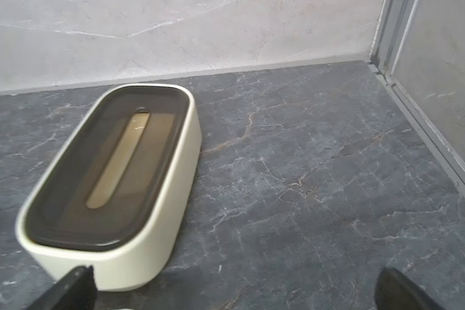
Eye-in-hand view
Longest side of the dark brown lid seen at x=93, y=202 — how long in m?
Roughly 0.180 m

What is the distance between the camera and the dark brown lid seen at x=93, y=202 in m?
Roughly 0.245 m

